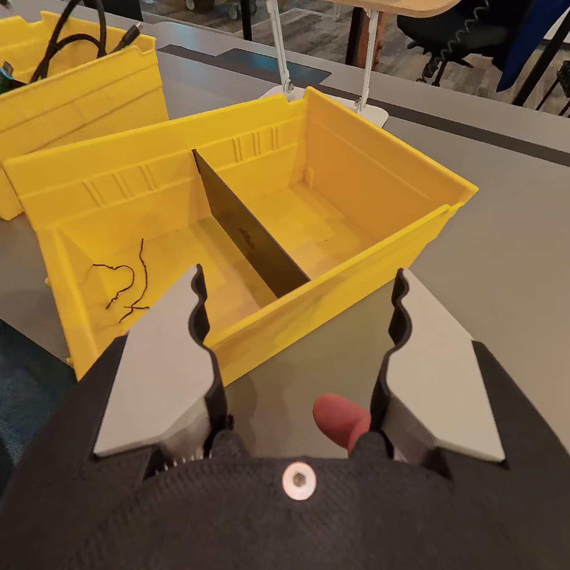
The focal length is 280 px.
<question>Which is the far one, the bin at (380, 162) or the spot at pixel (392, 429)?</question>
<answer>bin at (380, 162)</answer>
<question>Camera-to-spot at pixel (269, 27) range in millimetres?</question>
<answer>3129</answer>
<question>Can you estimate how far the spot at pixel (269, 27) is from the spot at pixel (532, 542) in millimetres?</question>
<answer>4232</answer>
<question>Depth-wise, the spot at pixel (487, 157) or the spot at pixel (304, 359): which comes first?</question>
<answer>spot at pixel (304, 359)</answer>
